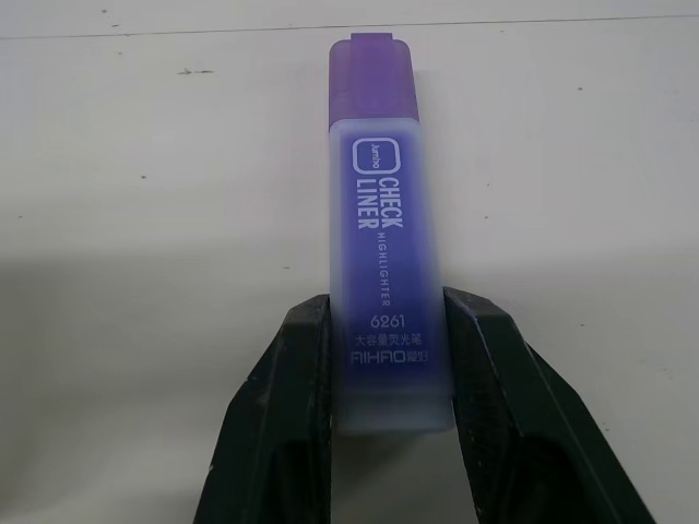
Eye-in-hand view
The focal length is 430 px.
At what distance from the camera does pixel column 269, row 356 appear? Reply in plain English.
Looks like 0.070 m.
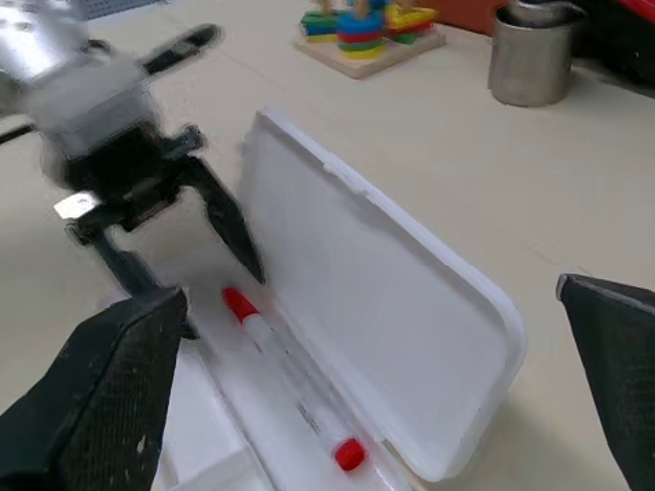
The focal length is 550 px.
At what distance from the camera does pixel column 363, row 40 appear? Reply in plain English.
Looks like 0.551 m.
